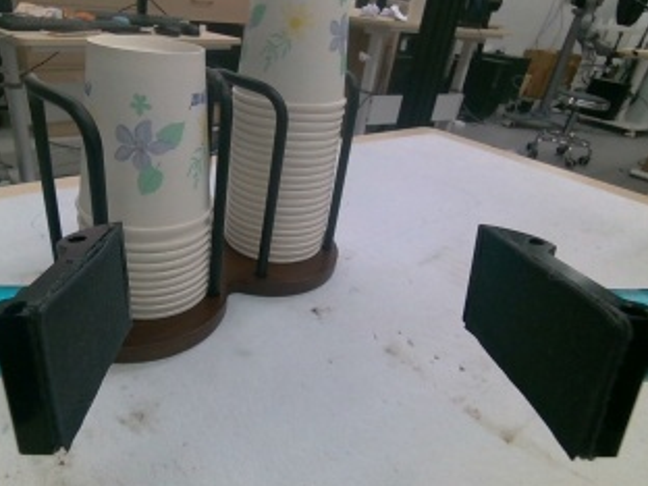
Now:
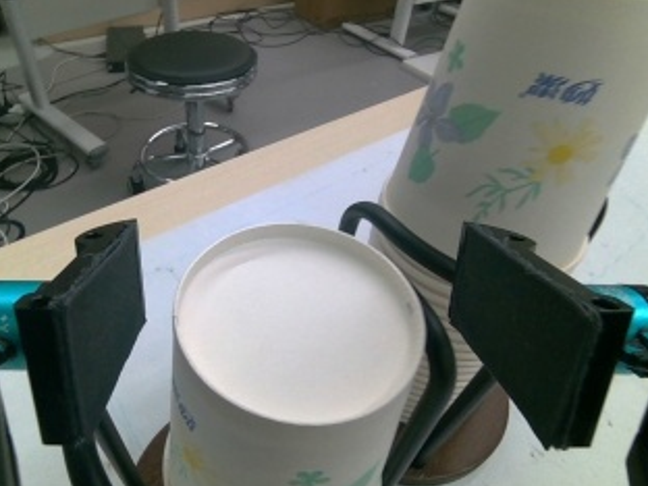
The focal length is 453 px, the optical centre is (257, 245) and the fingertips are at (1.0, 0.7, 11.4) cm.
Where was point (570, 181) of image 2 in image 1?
[304, 40]
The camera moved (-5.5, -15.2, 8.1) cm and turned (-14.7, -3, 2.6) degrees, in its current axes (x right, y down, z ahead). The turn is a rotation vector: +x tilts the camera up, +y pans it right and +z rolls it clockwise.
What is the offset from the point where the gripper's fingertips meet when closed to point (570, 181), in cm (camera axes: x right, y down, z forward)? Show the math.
In image 1: (304, 40)
Lens distortion: small
With the camera's turn undone = (304, 40) rotated by (14.7, 3, -2.6) degrees = (325, -128)
Disparity in y = -128 - 181 = -309 px
Pixels from centre = -128 - 245 = -373 px
Depth = (focal length · move down - pixels from centre · move ahead) / disparity = (453 · (-15.2) - (-373) · 8.1) / (-309) = (-6885.6 - (-3021.3)) / (-309) = -3864.3 / (-309) = 12.5 cm
Right of the camera = (x - centre x) · depth / focal length = (570 - 257) · 12.5 / 453 = 8.6 cm
Down from the camera = (y - centre y) · depth / focal length = (181 - 245) · 12.5 / 453 = -1.8 cm
Offset = (right, down, depth) - fingertips = (8.6, -1.8, 12.5) - (1.0, 0.7, 11.4) = (7.6, -2.5, 1.1) cm
Would closing now pinch that exact spot? no
